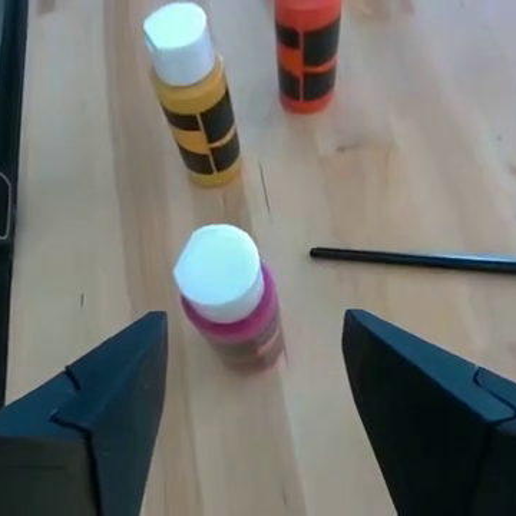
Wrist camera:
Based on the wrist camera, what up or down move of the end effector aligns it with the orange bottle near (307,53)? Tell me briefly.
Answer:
You need 2.7in up.
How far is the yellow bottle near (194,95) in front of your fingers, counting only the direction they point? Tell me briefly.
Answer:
4.7in ahead.
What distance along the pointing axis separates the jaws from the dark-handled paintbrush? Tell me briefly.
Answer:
Roughly 4.4in ahead of the tips.
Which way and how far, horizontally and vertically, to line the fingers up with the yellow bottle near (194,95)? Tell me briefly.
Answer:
About 0.9in left and 1.9in up.
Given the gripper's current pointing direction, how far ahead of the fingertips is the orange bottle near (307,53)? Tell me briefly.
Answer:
About 6.4in.
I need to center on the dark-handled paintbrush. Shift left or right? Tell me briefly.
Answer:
Hmm, right.
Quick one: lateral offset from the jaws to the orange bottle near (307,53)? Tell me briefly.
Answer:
I'd say 1.3in right.
